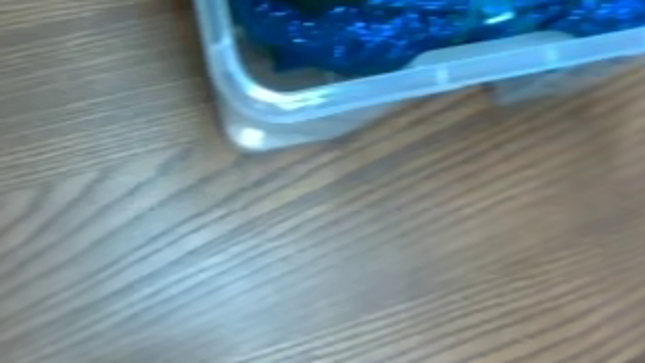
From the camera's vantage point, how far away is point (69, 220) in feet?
1.181

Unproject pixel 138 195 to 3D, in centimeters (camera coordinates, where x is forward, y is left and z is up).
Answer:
(37.1, 10.3, -0.8)

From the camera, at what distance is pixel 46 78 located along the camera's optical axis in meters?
0.372

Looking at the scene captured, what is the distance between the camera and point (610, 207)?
0.438m

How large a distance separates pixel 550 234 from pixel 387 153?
112 millimetres

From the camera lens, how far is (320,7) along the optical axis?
0.984 ft

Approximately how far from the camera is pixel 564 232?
16.81 inches

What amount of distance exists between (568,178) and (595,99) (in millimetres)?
58

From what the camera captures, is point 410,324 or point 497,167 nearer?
point 410,324

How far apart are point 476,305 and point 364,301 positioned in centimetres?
6.8

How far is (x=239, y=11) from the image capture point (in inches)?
12.79

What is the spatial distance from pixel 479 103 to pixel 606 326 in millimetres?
155

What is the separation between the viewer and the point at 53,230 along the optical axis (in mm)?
357

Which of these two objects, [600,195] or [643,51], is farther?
[600,195]

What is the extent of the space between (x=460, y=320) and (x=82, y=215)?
223mm

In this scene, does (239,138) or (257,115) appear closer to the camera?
(257,115)

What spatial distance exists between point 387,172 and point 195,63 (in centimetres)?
13.0

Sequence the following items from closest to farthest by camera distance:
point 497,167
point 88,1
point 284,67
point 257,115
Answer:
point 257,115, point 284,67, point 88,1, point 497,167

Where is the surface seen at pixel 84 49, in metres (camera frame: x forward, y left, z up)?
(0.380, 0.137, 0.076)

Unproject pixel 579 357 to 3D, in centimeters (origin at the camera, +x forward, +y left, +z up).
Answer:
(41.3, -15.1, -10.5)

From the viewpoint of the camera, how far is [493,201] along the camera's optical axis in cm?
42.1

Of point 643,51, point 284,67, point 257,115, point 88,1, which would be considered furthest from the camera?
point 88,1

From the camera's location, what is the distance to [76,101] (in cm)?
37.3
